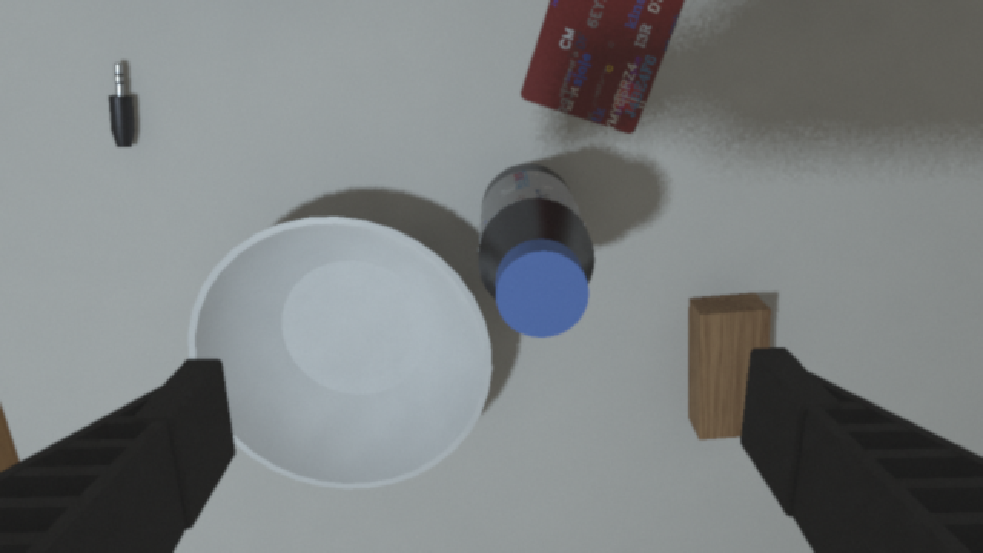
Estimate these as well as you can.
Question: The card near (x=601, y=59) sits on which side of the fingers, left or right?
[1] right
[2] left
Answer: [1]

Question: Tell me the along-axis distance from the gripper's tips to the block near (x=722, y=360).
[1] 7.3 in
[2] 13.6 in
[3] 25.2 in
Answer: [1]

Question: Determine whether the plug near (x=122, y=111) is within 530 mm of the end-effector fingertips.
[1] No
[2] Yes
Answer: [2]

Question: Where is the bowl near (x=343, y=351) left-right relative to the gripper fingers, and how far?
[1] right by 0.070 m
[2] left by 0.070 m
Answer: [2]

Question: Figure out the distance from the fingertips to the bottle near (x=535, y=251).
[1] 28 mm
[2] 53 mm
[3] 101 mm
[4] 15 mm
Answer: [3]

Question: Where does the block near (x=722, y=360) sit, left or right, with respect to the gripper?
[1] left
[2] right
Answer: [2]

